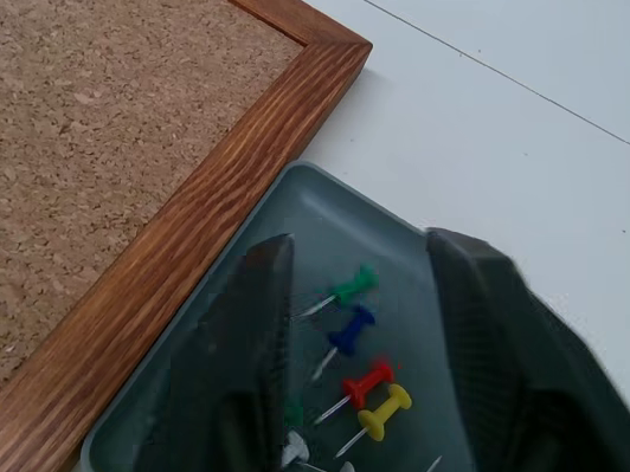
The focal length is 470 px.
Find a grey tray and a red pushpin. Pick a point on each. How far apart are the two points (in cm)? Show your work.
Grey tray: pixel (341, 231), depth ≈ 14.5 cm
Red pushpin: pixel (354, 388), depth ≈ 12.3 cm
Offset across the image ≈ 4.0 cm
Depth offset = 14.5 − 12.3 = 2.2 cm
Total distance = √(offset across the image² + depth offset²) = √(4.0² + 2.2²) = 4.6 cm
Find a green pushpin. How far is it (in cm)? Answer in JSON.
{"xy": [365, 280], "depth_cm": 14.0}
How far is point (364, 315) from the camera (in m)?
0.135
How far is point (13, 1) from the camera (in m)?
0.136
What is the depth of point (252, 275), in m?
0.080
